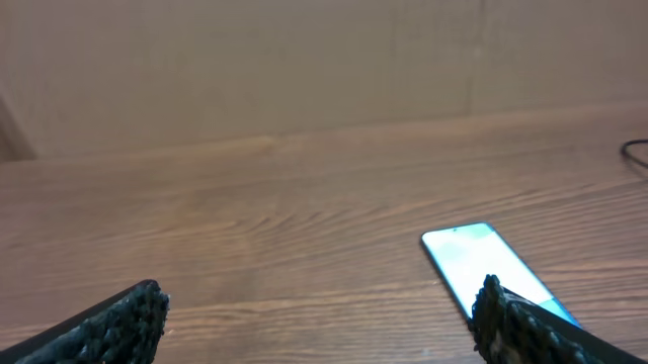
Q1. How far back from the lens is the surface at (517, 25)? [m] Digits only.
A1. 0.548

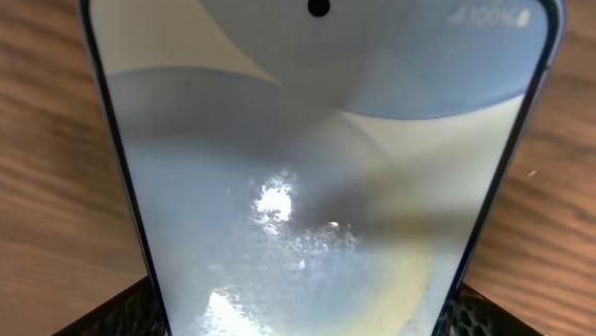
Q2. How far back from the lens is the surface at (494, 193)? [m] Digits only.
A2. 0.071

